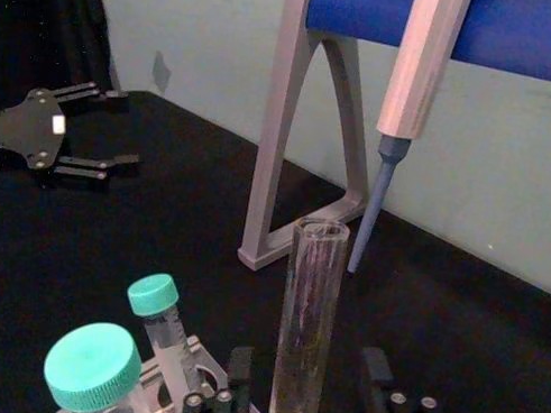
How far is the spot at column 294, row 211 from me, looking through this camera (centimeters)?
49.7 centimeters

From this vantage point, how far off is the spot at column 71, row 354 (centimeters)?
17.1 centimeters

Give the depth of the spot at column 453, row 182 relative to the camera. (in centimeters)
41.9 centimeters

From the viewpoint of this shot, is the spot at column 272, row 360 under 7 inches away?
no

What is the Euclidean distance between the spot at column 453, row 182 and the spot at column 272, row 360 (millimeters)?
242 millimeters

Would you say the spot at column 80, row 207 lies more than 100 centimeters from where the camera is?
no

